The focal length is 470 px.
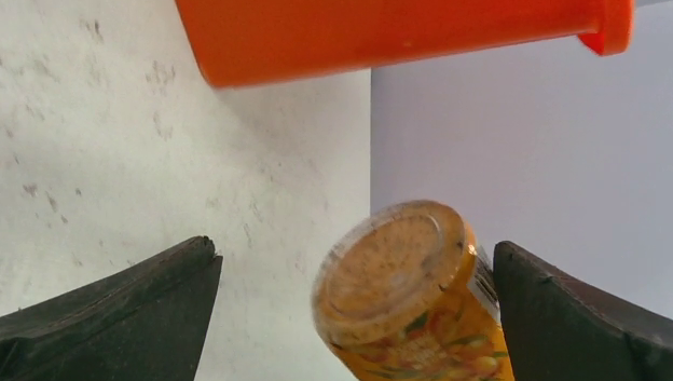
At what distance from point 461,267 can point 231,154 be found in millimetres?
409

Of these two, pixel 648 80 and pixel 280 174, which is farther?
pixel 648 80

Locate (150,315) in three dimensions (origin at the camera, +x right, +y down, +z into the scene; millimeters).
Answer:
(-41, 28, 105)

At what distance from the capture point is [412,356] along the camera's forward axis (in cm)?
13.7

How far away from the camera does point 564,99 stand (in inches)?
32.53

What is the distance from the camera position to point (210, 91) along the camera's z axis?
1.605 feet

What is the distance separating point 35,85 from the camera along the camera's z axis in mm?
323

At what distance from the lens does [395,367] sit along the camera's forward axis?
5.60 inches

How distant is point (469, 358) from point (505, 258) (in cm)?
3.3

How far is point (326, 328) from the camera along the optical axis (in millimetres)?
148

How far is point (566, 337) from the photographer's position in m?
0.09

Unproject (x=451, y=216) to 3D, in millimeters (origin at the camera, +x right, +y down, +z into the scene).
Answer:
(38, 8, 150)

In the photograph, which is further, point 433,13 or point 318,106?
point 318,106

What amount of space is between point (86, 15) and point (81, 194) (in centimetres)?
13.7

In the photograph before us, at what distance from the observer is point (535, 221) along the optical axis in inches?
31.03

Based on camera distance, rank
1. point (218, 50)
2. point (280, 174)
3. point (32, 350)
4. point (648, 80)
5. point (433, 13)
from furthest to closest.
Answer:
point (648, 80) > point (280, 174) > point (218, 50) > point (433, 13) > point (32, 350)

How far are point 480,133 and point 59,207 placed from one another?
2.386 feet

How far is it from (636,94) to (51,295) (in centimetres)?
87.7

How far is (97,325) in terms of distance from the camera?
8.6 centimetres

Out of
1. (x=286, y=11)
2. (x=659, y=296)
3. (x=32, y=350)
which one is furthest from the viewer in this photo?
(x=659, y=296)

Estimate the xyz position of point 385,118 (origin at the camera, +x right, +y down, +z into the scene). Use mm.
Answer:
(104, -151, 972)

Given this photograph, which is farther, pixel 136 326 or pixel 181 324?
pixel 181 324

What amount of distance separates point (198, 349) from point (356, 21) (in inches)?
12.99
